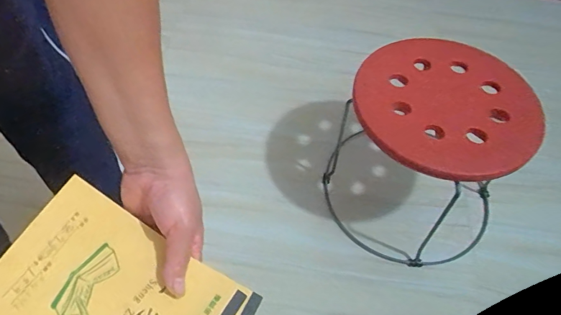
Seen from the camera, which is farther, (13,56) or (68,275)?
(13,56)

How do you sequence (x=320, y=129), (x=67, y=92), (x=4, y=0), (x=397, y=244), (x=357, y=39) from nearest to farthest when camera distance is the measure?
1. (x=4, y=0)
2. (x=67, y=92)
3. (x=397, y=244)
4. (x=320, y=129)
5. (x=357, y=39)

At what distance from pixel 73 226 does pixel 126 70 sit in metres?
0.15

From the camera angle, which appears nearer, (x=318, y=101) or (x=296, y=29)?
(x=318, y=101)

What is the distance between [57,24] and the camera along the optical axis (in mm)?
286

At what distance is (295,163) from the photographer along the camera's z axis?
3.229ft

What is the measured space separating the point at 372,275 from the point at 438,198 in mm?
250

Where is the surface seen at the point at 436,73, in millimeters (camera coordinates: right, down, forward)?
(273, -147, 727)

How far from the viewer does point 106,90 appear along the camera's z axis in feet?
1.01

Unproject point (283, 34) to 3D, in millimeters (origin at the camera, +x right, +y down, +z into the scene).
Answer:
(11, -401, 1357)

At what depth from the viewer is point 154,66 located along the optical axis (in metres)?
0.31

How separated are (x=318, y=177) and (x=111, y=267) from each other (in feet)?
2.06

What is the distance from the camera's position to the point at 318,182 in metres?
0.93

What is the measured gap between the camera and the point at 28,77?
503 millimetres

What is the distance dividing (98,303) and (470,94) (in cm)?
65.4

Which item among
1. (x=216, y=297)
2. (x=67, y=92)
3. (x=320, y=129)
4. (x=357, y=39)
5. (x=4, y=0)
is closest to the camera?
(x=216, y=297)

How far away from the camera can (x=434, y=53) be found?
2.456ft

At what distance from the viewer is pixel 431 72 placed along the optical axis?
2.371 feet

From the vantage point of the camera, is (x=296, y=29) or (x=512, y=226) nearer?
(x=512, y=226)

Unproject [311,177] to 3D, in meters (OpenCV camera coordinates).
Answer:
(0.070, 0.047, 0.944)

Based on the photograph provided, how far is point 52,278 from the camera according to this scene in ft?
1.14

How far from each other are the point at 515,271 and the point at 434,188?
226 millimetres

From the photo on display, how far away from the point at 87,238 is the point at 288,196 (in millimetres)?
583
